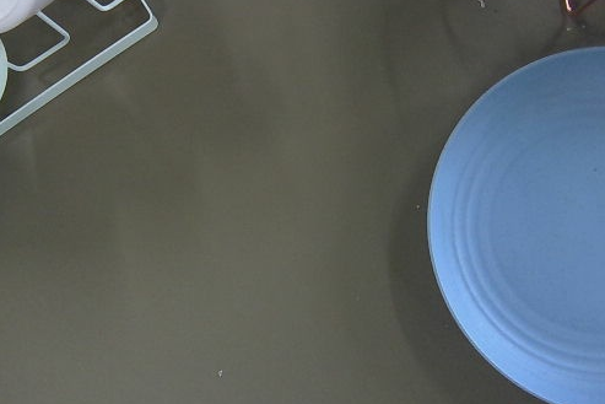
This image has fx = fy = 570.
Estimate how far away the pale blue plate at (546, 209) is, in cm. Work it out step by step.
Physical size ≈ 21.3 cm
Edges: (546, 58), (546, 400)
Size in pixels = 400 - 58 = 342 px
Depth = focal length × physical size / size in pixels = 570 × 21.3 / 342 = 35.5 cm
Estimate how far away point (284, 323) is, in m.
0.384
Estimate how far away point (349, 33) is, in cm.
40.1
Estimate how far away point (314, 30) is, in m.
0.402
